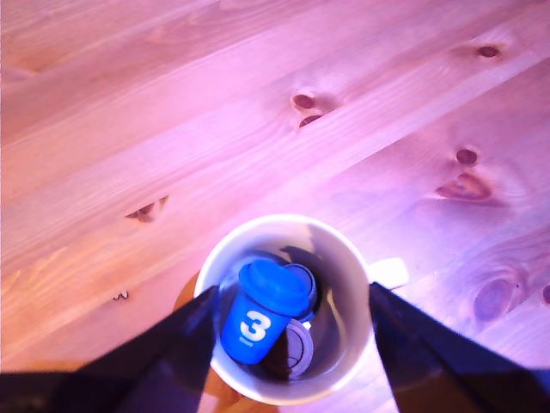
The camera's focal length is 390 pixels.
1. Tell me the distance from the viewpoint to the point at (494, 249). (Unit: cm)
~27.1 cm
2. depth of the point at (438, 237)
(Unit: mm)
~272 mm
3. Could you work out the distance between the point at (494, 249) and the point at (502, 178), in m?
~0.056 m
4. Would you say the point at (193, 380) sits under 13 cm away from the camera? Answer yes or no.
yes
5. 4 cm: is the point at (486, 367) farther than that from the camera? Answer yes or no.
yes
